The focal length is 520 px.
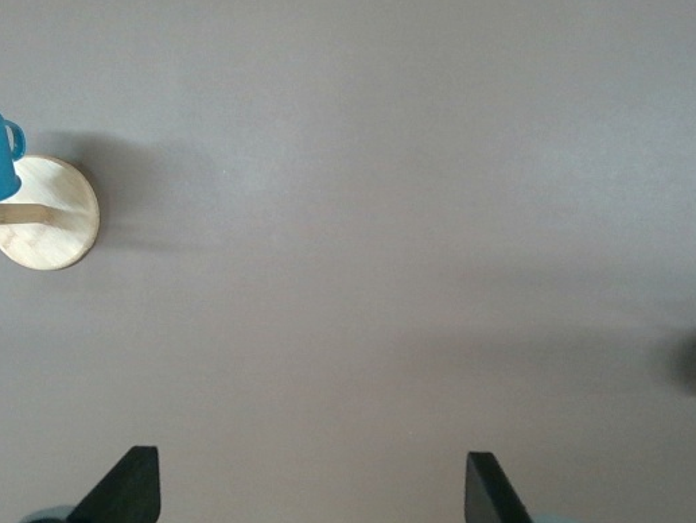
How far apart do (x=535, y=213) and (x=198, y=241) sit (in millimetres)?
385

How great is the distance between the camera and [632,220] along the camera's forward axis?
0.59 metres

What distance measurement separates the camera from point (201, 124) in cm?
59.0

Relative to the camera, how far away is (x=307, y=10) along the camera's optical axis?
576mm

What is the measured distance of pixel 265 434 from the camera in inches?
24.61

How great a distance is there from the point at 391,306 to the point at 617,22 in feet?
1.29

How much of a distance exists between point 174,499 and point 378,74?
564mm

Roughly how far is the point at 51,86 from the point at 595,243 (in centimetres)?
64.0

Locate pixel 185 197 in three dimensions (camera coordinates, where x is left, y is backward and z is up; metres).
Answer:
(0.186, -0.599, 0.073)

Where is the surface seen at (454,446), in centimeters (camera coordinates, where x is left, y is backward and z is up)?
(-12.8, -62.1, -22.4)

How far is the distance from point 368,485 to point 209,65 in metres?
0.53

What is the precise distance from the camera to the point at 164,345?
2.024ft

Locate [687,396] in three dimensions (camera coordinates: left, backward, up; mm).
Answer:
(-402, -608, -160)

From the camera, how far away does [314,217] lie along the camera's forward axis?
1.961ft

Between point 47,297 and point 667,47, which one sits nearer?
point 667,47

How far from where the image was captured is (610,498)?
62.3 centimetres

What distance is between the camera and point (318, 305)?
0.61 meters

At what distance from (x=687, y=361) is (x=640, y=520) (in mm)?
206

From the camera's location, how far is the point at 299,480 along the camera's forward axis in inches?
24.81
